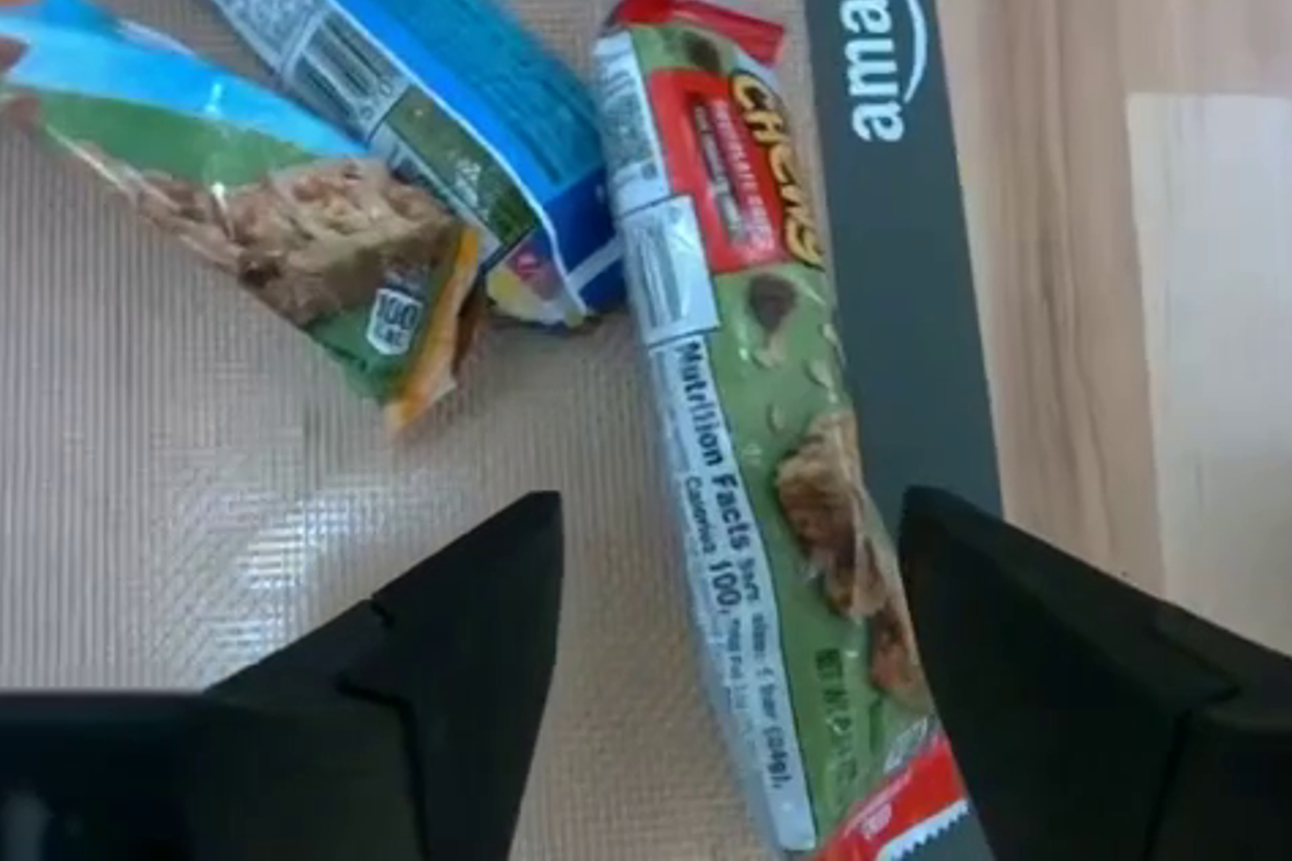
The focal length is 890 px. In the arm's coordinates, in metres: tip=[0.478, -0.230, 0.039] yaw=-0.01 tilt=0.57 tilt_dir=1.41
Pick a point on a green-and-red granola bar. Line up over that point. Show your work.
Green-and-red granola bar: pixel (740, 399)
Spot straight below the gripper: (723, 536)
Offset right in the image ≈ 0.002 m
Offset up in the image ≈ 0.019 m
Image right, in the arm's axes = (cos(yaw), sin(yaw)) = (cos(-0.01), sin(-0.01)) = (1.000, -0.010)
Image up, in the arm's axes = (-sin(yaw), cos(yaw)) = (0.010, 1.000)
Move = offset right × image right + offset up × image up = 0.002 × (1.000, -0.010) + 0.019 × (0.010, 1.000) = (0.002, 0.019) m
New position = tip + move = (0.478, -0.230) + (0.002, 0.019) = (0.480, -0.211) m
Distance to move = √(0.002² + 0.019²) = 0.019 m
Lined up to begin with (within 0.02 m)? 0.019 < 0.02, so yes
